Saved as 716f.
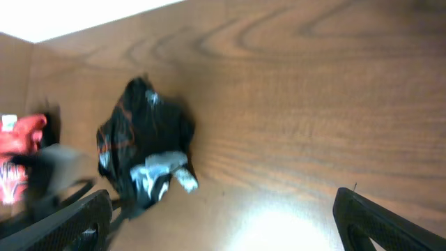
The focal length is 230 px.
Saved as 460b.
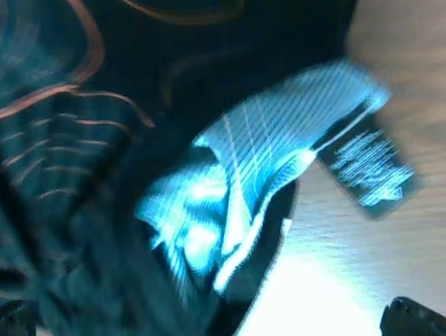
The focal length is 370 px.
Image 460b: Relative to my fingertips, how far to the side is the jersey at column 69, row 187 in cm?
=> 6.0cm left
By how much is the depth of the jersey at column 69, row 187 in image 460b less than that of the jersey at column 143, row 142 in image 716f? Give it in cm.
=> 26.2cm
